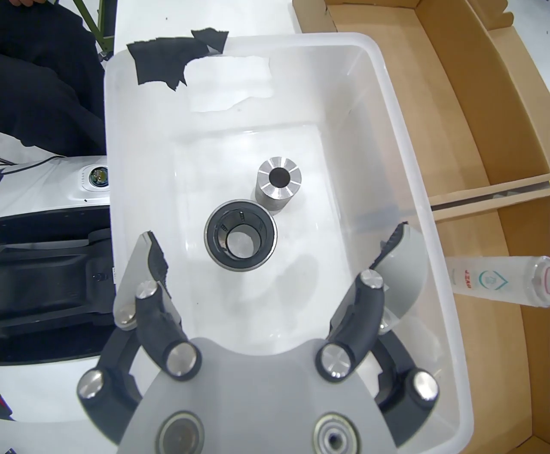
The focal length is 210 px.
The physical width of the bearing comes out to 5 centimetres.
Of the pair the steel sleeve and the bearing, the one farther out is the steel sleeve.
